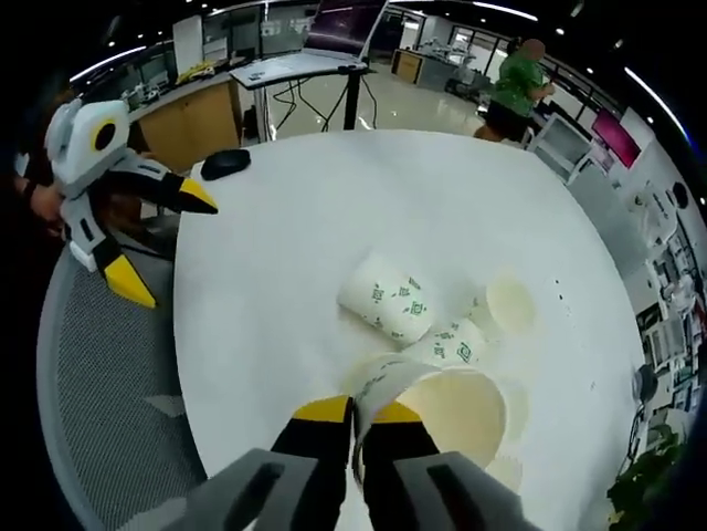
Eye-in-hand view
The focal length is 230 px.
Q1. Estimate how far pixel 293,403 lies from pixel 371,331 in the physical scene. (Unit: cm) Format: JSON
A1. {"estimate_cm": 11.3}

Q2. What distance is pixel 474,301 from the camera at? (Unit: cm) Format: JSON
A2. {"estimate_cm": 21.4}

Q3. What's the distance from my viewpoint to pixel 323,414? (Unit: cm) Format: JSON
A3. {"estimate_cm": 8.9}

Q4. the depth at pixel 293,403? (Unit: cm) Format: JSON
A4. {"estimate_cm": 20.3}

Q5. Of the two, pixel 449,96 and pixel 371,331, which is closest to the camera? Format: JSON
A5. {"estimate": "pixel 371,331"}

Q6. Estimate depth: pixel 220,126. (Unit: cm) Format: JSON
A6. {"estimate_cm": 114.4}

